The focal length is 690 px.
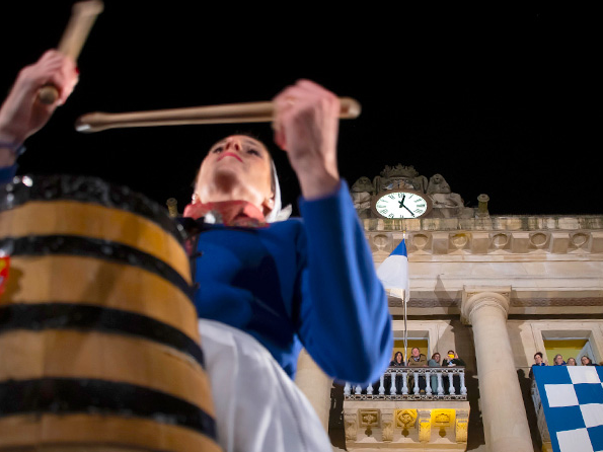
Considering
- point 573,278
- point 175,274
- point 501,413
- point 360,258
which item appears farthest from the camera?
point 573,278

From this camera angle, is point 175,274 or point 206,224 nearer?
point 175,274

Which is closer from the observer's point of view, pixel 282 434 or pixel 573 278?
pixel 282 434

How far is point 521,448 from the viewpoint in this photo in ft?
41.6

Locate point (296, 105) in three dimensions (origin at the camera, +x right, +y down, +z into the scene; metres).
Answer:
(-0.01, -0.35, 2.01)

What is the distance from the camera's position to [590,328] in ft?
57.3

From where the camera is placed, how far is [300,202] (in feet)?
6.64

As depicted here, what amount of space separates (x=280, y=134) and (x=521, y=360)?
16.2 m

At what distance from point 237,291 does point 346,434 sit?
42.3 ft

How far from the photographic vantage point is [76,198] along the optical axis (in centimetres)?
163

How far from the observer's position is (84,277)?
4.80ft

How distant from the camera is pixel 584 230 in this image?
17.4 meters

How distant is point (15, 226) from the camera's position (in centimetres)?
156

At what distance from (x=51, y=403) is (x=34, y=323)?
0.18 metres

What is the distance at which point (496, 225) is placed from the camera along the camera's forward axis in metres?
17.8

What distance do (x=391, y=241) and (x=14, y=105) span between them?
51.3 feet

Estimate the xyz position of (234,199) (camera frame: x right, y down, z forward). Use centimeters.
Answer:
(-27, -11, 277)

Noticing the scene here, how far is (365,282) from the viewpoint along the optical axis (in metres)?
2.07

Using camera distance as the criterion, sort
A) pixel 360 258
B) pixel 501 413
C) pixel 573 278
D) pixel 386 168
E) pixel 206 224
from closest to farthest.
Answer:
pixel 360 258, pixel 206 224, pixel 501 413, pixel 573 278, pixel 386 168

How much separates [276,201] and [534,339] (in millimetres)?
15756

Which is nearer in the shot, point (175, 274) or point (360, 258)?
point (175, 274)

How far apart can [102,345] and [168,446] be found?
0.23m

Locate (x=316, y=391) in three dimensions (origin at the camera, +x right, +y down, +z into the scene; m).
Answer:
(0.32, 3.42, 14.26)
